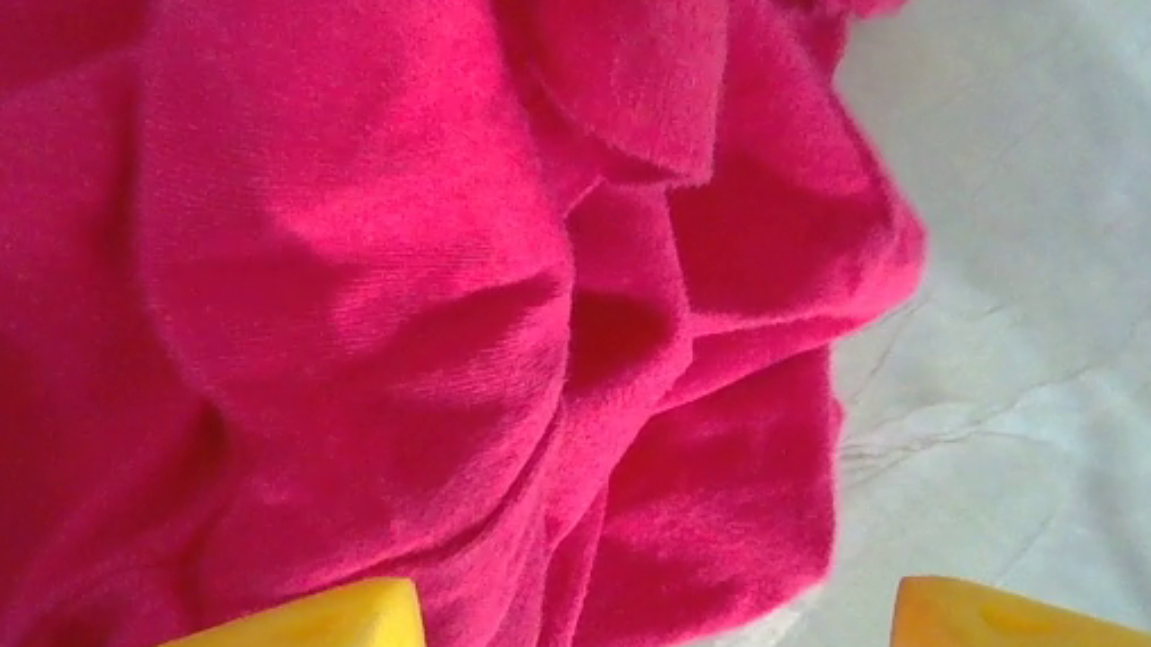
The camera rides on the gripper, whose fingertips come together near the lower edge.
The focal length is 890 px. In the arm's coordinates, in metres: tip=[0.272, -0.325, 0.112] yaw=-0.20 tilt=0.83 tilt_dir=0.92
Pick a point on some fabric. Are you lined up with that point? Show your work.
Fabric: pixel (418, 216)
Where the gripper would land if lowered straight down: (537, 603)
Offset right in the image ≈ -0.028 m
Offset up in the image ≈ 0.041 m
Image right, in the arm's axes = (cos(yaw), sin(yaw)) = (cos(-0.20), sin(-0.20)) = (0.980, -0.199)
Image up, in the arm's axes = (-sin(yaw), cos(yaw)) = (0.199, 0.980)
Move = offset right × image right + offset up × image up = -0.028 × (0.980, -0.199) + 0.041 × (0.199, 0.980) = (-0.019, 0.046) m
Target = tip + move = (0.272, -0.325) + (-0.019, 0.046) = (0.253, -0.279) m
Distance to move = √((-0.019)² + 0.046²) = 0.050 m
Lined up (within 0.02 m)? 0.050 ≥ 0.02, so no
